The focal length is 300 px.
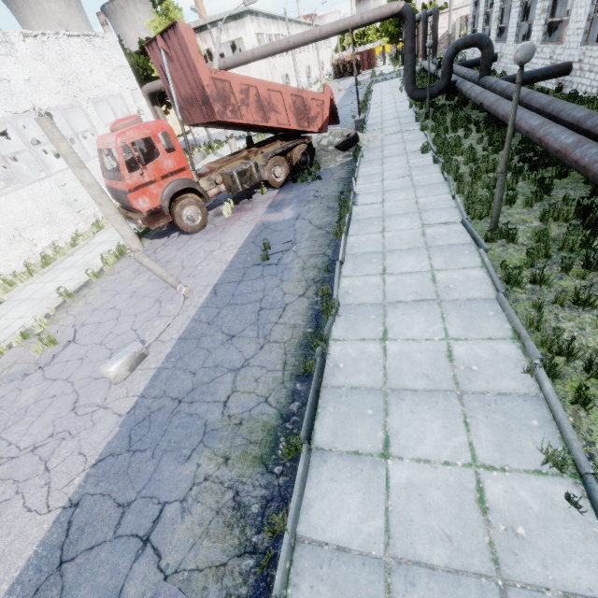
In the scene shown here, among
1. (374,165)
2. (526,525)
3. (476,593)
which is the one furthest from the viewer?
(374,165)

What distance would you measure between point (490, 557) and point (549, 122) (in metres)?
10.2

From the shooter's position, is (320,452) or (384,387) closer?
(320,452)

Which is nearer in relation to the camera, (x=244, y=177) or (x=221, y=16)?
(x=244, y=177)

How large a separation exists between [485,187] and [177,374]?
31.5 feet

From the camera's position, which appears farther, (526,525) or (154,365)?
(154,365)

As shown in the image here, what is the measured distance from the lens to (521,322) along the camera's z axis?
4891mm

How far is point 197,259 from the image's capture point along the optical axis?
9656 millimetres

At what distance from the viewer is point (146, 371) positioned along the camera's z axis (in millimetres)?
6090

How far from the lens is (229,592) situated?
10.3 feet

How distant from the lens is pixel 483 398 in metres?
4.09

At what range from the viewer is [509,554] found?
2877 millimetres

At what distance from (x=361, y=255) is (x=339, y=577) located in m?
6.12

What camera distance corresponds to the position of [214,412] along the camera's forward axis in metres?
4.93

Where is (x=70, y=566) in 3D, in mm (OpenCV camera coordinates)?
(-2804, 3286, 3670)

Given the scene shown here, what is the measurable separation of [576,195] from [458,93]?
53.2 ft

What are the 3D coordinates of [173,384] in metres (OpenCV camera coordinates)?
(-2.37, 1.61, 5.63)

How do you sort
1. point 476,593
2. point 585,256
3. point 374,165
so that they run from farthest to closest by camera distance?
point 374,165 > point 585,256 > point 476,593

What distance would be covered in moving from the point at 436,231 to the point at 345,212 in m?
2.91

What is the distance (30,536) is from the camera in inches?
160

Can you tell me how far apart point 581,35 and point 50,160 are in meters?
31.6

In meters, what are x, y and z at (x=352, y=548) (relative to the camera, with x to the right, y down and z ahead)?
(0.57, 2.63, 3.16)

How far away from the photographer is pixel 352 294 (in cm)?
645
